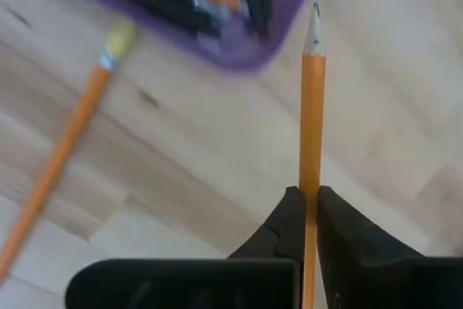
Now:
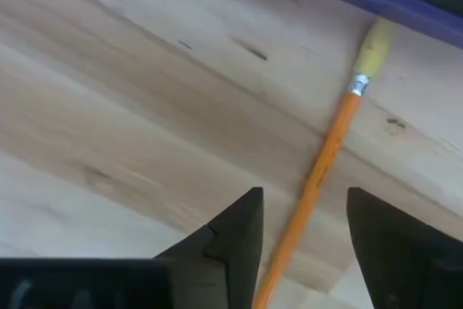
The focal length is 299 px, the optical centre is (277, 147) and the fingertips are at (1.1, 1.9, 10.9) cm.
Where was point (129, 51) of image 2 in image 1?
out of view
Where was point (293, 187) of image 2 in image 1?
[54, 137]
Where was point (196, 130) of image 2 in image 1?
out of view
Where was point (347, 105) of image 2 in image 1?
[98, 75]
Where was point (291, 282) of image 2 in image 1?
[54, 226]
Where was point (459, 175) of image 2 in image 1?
[208, 152]
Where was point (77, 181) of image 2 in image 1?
out of view
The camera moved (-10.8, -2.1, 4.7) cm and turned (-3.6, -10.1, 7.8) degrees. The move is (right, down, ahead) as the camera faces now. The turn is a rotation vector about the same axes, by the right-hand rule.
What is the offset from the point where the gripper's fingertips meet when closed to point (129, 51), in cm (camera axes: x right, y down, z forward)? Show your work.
Match in image 1: out of view, so can't triangulate
Depth ≈ 12.2 cm
Right of the camera = (x − centre x) × depth / focal length = (129 − 277) × 12.2 / 299 = -6.0 cm
Down from the camera = (y − centre y) × depth / focal length = (51 − 147) × 12.2 / 299 = -3.9 cm
Offset = (right, down, depth) − fingertips = (-6.0, -3.9, 12.2) − (1.1, 1.9, 10.9) = (-7.1, -5.8, 1.3) cm
Is that point where the fingertips would close? no
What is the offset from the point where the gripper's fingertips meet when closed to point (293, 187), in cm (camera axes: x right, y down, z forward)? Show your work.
Match in image 1: (54, 137)
Lens distortion: small
With the camera's turn undone = (54, 137) rotated by (3.6, 10.1, -7.8) degrees = (126, 144)
Shift in x = 126 − 293 = -167 px
Pixels from centre = 126 − 277 = -151 px
Depth = (focal length × move right − pixels from centre × move ahead) / shift = (299 × (-10.8) − (-151) × 4.7) / (-167) = (-3229.2 − (-709.7)) / (-167) = -2519.5 / (-167) = 15.1 cm
Right of the camera = (x − centre x) × depth / focal length = (293 − 277) × 15.1 / 299 = 0.8 cm
Down from the camera = (y − centre y) × depth / focal length = (187 − 147) × 15.1 / 299 = 2.0 cm
Offset = (right, down, depth) − fingertips = (0.8, 2.0, 15.1) − (1.1, 1.9, 10.9) = (-0.3, 0.1, 4.2) cm
Is that point where the fingertips would close? no
